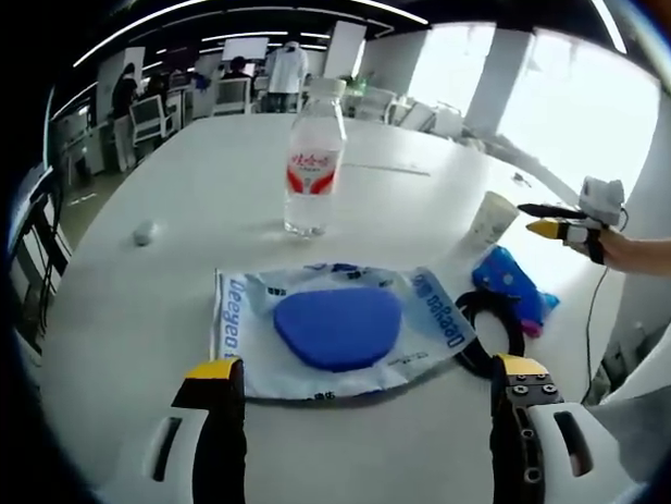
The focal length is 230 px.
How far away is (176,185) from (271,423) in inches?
15.53

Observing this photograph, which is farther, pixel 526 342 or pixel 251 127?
pixel 251 127

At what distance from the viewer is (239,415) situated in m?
0.071

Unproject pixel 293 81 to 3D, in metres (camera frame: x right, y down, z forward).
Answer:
(-0.529, -1.901, 2.033)

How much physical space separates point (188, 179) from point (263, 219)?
212 millimetres

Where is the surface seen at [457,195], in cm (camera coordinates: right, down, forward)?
(27.4, -13.3, 46.3)

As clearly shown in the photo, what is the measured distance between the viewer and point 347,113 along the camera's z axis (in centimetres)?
287.5

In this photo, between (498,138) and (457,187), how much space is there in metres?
2.510

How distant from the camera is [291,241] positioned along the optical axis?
26.3 centimetres

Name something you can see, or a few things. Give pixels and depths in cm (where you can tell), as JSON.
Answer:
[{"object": "water bottle", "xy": [313, 158]}, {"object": "blue packet", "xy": [510, 286], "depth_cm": 23.8}, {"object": "white plastic bag", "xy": [240, 327], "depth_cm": 16.6}, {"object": "small grey ball", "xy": [144, 232]}, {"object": "paper cup", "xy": [492, 218], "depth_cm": 28.3}]

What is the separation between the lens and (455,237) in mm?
324

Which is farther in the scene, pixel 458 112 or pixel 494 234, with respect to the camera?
pixel 458 112

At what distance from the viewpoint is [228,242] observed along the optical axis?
24.7 cm

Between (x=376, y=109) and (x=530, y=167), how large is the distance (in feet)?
6.951

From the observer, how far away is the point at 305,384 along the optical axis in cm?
14.1

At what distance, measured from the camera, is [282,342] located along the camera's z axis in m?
0.164

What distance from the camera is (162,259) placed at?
211 mm

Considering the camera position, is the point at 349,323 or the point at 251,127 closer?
the point at 349,323
